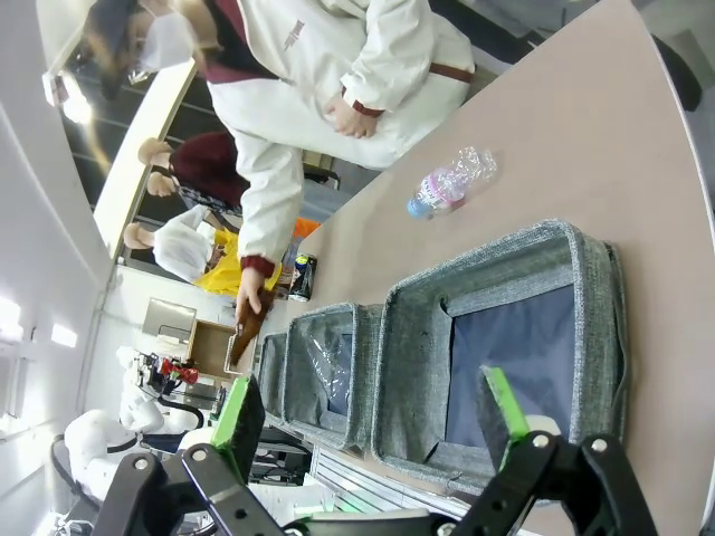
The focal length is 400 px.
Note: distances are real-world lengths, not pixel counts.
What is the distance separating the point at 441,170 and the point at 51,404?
460.7 centimetres

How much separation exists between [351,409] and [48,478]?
4636mm

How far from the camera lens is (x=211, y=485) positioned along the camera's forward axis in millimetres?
81

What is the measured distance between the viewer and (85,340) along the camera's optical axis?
174.05 inches

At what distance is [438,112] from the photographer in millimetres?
770

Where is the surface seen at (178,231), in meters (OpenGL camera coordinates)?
(-1.241, 0.300, -2.600)

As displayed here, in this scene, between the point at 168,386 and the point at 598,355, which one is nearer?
the point at 598,355

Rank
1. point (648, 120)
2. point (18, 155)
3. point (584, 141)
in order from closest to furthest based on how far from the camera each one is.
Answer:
point (648, 120) < point (584, 141) < point (18, 155)

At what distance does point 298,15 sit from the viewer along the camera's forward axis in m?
0.649

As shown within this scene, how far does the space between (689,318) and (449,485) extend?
0.256 m

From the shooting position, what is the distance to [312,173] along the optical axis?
8.020ft

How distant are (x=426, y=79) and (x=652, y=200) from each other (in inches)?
21.61

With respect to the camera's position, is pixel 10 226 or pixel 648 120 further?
pixel 10 226

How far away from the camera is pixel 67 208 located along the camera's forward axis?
3.072 m

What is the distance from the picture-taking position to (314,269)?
1135mm

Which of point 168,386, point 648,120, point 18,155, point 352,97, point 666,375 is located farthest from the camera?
point 18,155

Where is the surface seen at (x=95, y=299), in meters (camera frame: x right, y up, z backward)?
(-3.589, -0.334, -4.738)

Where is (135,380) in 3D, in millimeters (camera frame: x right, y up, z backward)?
(-720, -339, -1147)

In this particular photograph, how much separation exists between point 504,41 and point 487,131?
0.766 m

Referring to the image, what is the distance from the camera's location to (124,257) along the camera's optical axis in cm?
558.8

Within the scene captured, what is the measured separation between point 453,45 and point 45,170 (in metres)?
3.100

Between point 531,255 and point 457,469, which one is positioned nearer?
point 531,255

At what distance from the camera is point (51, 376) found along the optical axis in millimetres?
3255
